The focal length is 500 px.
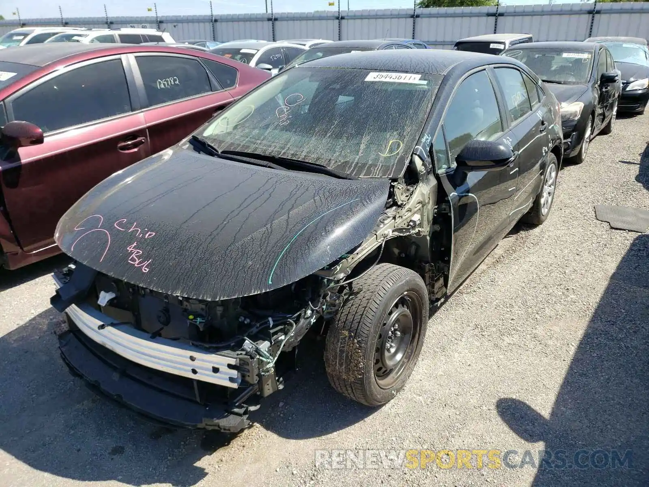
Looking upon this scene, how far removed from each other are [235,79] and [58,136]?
7.48 feet

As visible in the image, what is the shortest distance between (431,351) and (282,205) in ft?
5.10

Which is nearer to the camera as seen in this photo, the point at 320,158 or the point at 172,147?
the point at 320,158

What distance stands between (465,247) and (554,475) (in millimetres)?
1435

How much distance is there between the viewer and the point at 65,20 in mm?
26672

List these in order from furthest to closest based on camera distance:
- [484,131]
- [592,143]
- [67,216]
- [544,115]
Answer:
[592,143] > [544,115] > [484,131] > [67,216]

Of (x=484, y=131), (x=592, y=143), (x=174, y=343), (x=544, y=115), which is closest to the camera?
(x=174, y=343)

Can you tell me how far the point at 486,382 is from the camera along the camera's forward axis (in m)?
3.08

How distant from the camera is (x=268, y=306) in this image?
238 centimetres

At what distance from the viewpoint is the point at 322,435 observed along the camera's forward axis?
2.70 metres

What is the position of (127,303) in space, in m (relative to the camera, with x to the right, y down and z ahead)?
(-0.98, 0.30, 2.50)

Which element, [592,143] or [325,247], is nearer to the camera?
[325,247]

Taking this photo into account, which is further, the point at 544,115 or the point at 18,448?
the point at 544,115

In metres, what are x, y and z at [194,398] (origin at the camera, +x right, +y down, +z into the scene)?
(-0.60, 0.71, 2.29)

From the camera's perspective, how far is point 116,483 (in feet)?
7.81

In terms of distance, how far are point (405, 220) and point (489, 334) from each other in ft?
4.38

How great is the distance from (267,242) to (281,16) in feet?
82.8

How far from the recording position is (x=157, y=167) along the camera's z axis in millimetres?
3193

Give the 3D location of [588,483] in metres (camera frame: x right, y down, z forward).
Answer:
(1.26, 1.14, 2.38)

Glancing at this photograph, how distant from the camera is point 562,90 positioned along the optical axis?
7.17 m

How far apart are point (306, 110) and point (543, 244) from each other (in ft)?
9.55

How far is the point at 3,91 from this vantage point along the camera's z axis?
392 centimetres

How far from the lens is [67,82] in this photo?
13.9 ft
